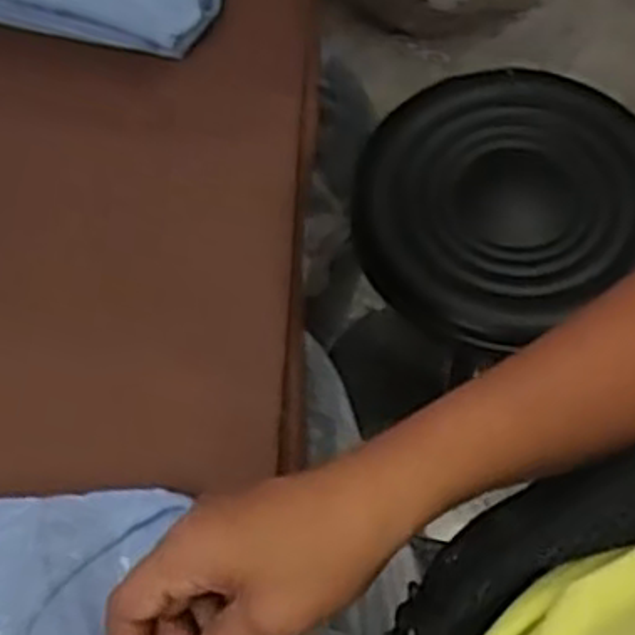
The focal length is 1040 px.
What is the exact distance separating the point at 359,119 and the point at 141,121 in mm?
738

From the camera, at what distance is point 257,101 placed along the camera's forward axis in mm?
612

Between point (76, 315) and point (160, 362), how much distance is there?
0.053 meters

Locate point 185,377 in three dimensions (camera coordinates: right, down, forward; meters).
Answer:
(-0.066, 0.030, 0.524)

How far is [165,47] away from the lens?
1.994ft

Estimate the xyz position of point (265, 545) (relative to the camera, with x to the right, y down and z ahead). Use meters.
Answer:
(-0.019, 0.082, 0.378)

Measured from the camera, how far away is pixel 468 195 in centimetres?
101.8

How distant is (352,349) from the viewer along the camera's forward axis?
156.3 cm

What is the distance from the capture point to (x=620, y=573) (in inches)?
12.23

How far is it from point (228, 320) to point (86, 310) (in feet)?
0.246

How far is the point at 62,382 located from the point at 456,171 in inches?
23.55

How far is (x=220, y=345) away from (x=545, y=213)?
0.550m

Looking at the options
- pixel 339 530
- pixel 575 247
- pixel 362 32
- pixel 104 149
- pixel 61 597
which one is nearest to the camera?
pixel 339 530

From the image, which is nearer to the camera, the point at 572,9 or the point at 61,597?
the point at 61,597

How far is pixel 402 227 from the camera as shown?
39.53 inches

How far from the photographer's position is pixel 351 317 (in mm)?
1431

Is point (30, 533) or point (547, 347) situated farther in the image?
point (30, 533)

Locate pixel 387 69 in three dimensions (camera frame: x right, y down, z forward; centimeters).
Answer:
(11.4, -40.1, 168.3)

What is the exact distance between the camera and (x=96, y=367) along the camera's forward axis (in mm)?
527

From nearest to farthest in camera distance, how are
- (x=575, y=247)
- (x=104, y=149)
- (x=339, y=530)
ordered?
(x=339, y=530) → (x=104, y=149) → (x=575, y=247)

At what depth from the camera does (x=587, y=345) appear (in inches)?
15.11

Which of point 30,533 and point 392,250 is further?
point 392,250

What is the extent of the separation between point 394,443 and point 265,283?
0.186 meters
